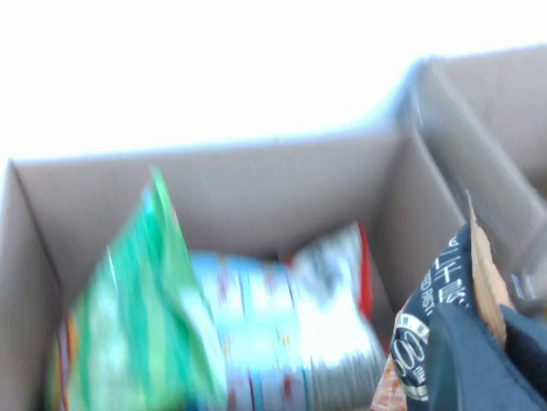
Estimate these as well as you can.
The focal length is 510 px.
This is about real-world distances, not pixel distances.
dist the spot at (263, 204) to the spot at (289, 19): 0.144 m.
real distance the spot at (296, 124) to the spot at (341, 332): 0.184 m.
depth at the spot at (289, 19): 0.382 m.
